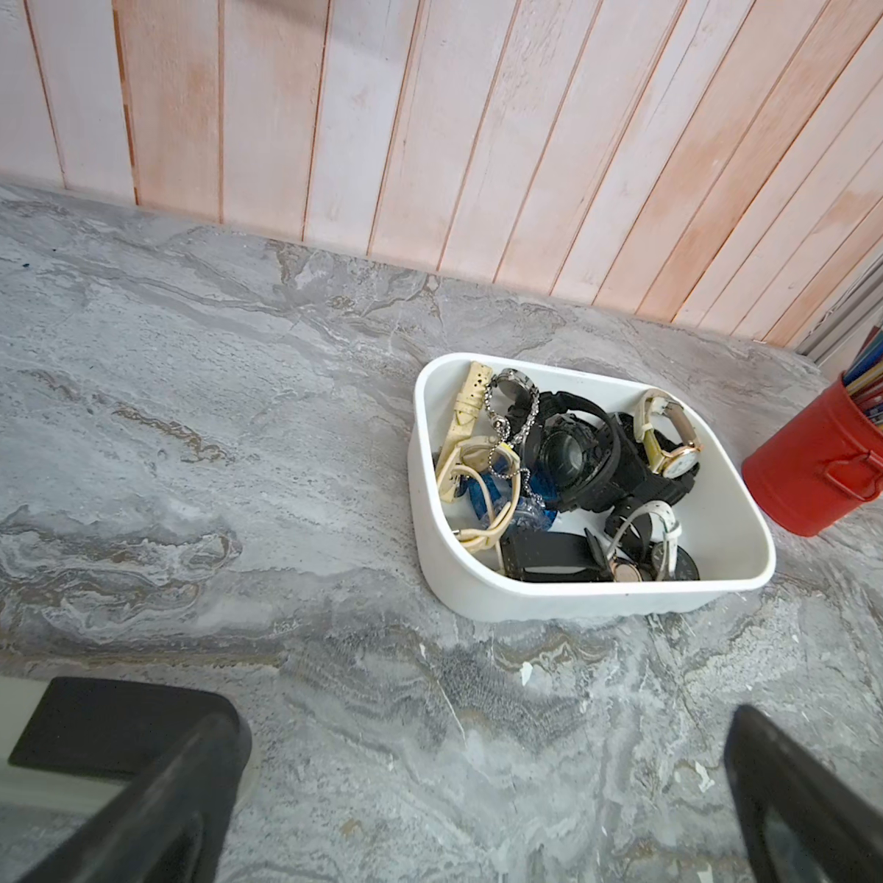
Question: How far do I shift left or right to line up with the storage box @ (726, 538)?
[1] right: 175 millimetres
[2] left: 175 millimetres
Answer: [1]

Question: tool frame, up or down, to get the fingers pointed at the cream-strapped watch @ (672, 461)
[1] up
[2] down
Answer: [2]

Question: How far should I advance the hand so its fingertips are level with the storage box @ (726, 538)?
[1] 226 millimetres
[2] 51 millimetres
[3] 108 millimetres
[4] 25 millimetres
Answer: [1]

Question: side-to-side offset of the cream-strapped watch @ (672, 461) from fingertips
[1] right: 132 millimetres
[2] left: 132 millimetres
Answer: [1]

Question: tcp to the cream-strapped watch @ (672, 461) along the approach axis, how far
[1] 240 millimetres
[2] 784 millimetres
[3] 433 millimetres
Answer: [1]

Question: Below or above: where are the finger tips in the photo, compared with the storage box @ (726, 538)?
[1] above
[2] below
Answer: [2]

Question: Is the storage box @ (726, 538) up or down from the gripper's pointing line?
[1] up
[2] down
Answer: [2]

